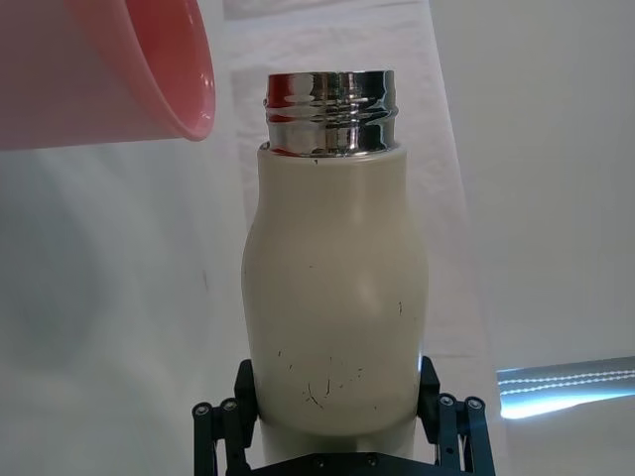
camera-to-spot at (125, 347) minus camera-to-spot at (0, 268)? No need to be exact.
Answer:
around 7 cm
camera-to-spot at (596, 234) minus camera-to-spot at (323, 202)? No need to be exact.
Answer:
around 60 cm
camera-to-spot at (163, 167) minus camera-to-spot at (396, 259)? No need to be exact.
Answer:
around 16 cm
Estimate depth: the spot at (313, 211). No need to be exact.
Answer:
around 12 cm
